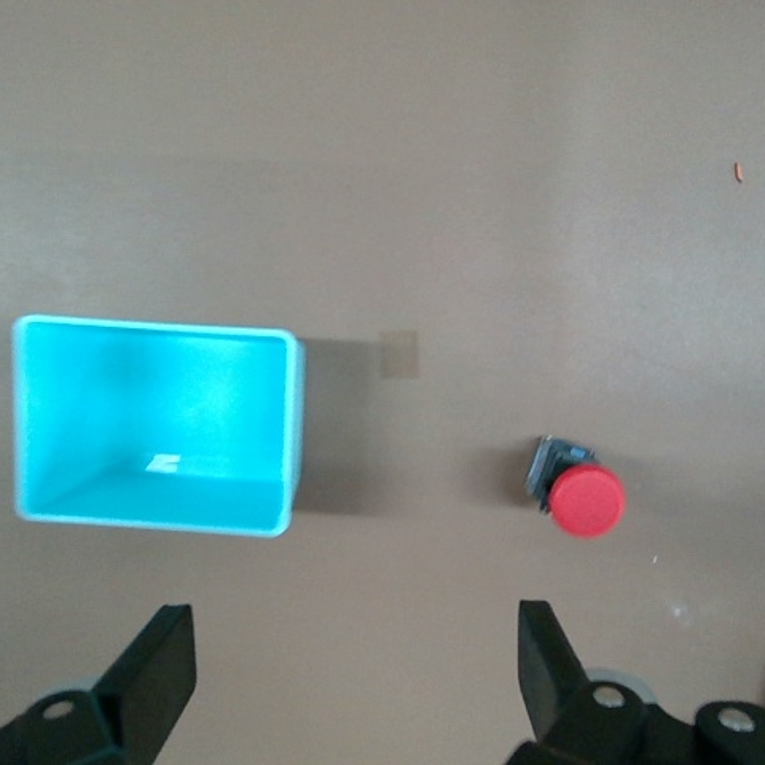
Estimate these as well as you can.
[request] The tray @ (x=158, y=424): nearer than 40 centimeters to the end effector's fingertips? True or false?
[reply] true
